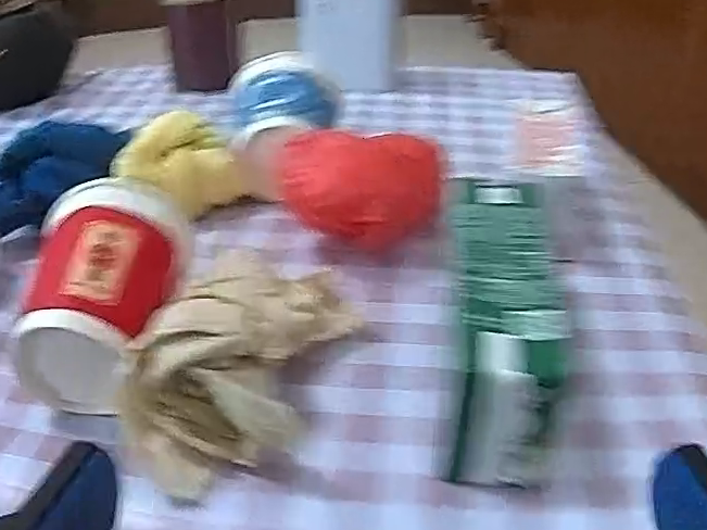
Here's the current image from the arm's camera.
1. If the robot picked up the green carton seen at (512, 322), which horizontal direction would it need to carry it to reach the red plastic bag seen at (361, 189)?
Left.
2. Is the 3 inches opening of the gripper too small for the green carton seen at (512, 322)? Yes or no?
No.
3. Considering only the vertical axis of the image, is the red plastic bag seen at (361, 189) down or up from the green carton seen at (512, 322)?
Up.
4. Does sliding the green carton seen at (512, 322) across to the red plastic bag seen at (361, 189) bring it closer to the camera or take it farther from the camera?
Farther.
